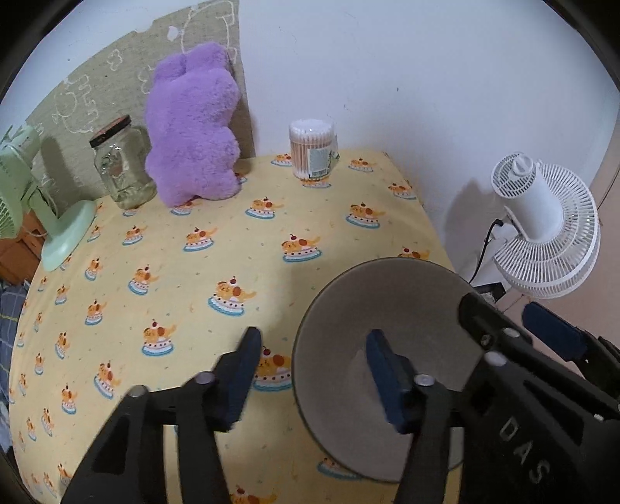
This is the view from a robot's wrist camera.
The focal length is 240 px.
What's the depth of the spot at pixel <370, 273> in this frame? (Unit: cm) Tell me briefly. It's 13.6 cm away.
What's the depth of the spot at pixel <272, 444> in this frame? (Unit: cm) Tell me briefly. It's 13.5 cm away.
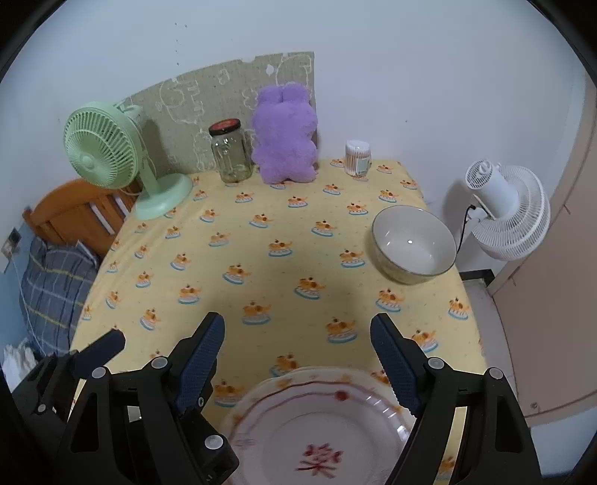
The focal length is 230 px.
What's the depth of the spot at pixel <445, 277> in this frame? (Unit: cm) Tell me briefly. It's 31.2 cm away.
What's the depth of the spot at pixel <135, 365> in this frame? (Unit: cm) Tell me briefly. It's 25.5 cm away.
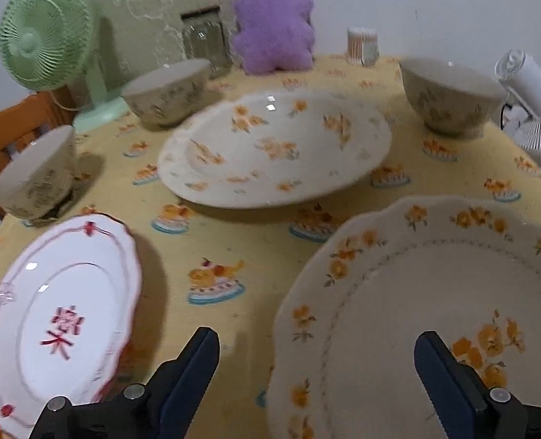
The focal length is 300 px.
What's the depth of the spot at pixel <461, 165> in this frame? (Unit: cm) Tell me briefly. It's 24.6 cm away.
What's the depth of the spot at pixel <216, 275> in this frame? (Unit: cm) Tell me briefly. It's 19.2 cm away.
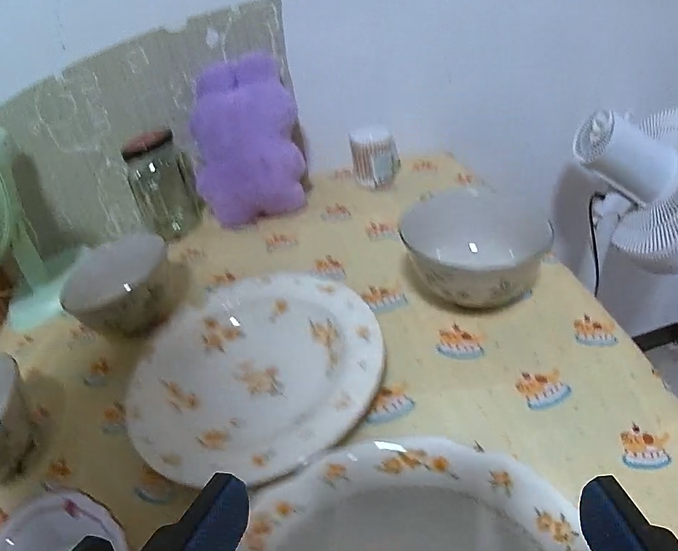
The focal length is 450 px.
What's the depth of the spot at pixel <471, 207> in this frame? (Unit: cm) Tell me briefly. It's 39.9 cm away.
What's the depth of the spot at pixel <223, 300> in this frame? (Unit: cm) Tell me briefly. It's 39.6 cm away.
